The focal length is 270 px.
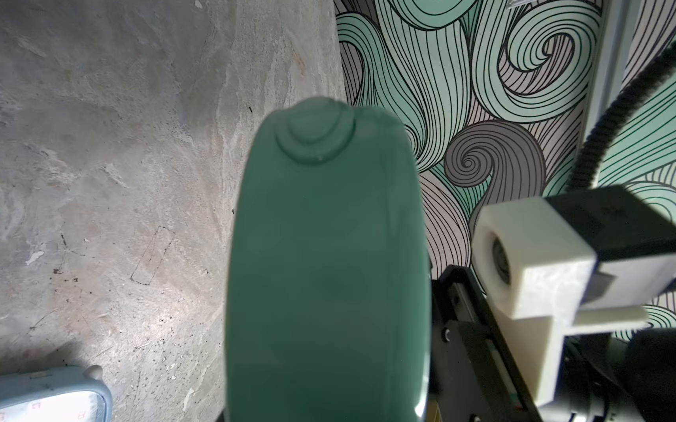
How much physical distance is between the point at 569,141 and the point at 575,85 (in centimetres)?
8.7

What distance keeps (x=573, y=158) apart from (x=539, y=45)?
194 millimetres

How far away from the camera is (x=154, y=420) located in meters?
0.06

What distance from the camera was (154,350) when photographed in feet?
0.82

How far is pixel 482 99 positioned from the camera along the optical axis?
0.54m

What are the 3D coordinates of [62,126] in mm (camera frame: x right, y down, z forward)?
(-213, -62, 191)

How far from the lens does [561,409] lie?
13.8 centimetres

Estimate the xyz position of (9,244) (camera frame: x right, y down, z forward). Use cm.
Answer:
(-22.9, 2.2, 16.5)

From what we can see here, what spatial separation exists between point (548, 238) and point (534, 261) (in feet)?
0.03

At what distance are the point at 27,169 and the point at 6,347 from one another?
0.12 m

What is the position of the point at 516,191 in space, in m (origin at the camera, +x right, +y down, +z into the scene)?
(0.360, -0.034, 0.576)

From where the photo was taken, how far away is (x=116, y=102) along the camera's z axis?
22.2cm

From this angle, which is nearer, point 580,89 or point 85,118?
point 85,118

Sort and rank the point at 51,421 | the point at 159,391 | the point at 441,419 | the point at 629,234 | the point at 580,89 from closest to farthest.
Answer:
the point at 629,234 → the point at 441,419 → the point at 51,421 → the point at 159,391 → the point at 580,89

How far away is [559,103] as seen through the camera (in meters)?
0.49

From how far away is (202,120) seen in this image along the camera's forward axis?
293 mm

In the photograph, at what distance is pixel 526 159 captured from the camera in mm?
548

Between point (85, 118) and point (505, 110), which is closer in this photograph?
point (85, 118)

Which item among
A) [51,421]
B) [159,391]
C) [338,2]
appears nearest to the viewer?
[51,421]

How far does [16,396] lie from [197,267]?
0.512 ft

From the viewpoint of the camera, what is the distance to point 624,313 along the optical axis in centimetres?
8.9

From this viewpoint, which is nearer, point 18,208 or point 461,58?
point 18,208

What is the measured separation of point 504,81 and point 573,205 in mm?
509
